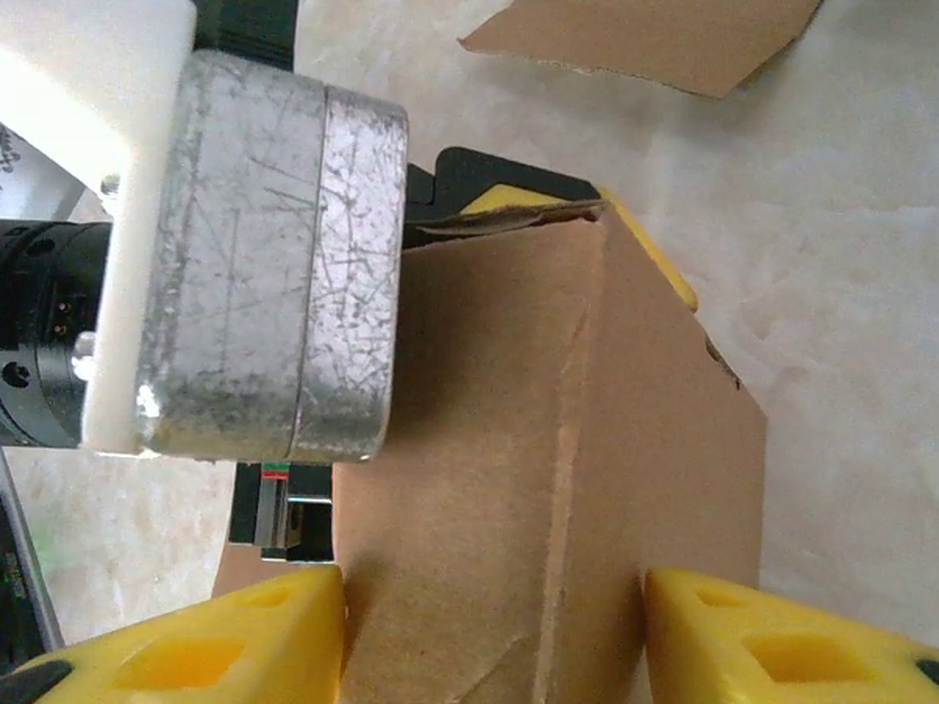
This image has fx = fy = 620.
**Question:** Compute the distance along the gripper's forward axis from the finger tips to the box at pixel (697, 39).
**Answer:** 21 cm

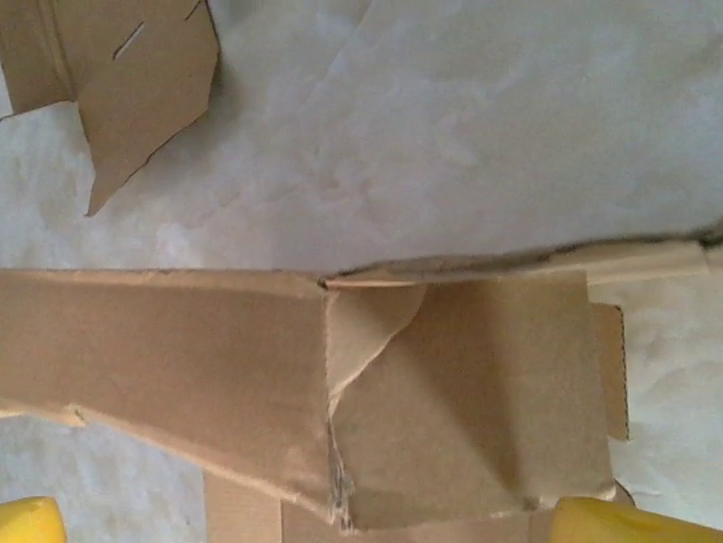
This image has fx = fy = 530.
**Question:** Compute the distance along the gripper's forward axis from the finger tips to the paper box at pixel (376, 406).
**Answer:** 2 cm

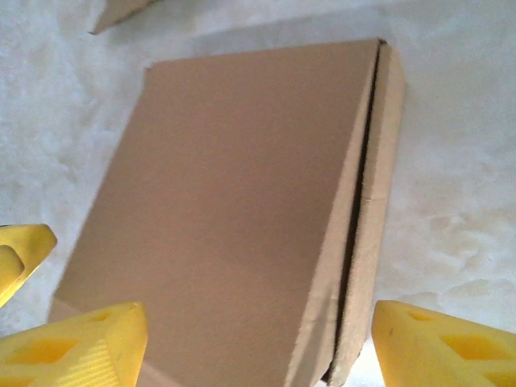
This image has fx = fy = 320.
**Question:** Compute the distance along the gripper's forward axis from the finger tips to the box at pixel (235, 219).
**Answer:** 5 cm

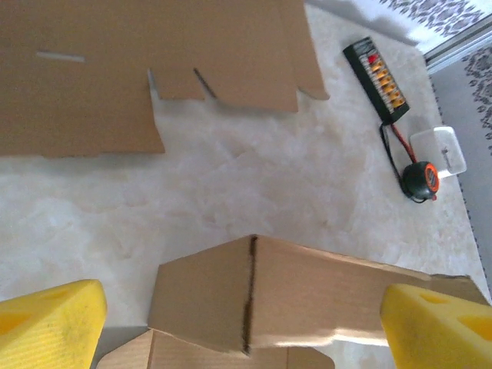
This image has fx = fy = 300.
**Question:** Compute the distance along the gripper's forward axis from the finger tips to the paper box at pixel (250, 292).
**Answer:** 3 cm

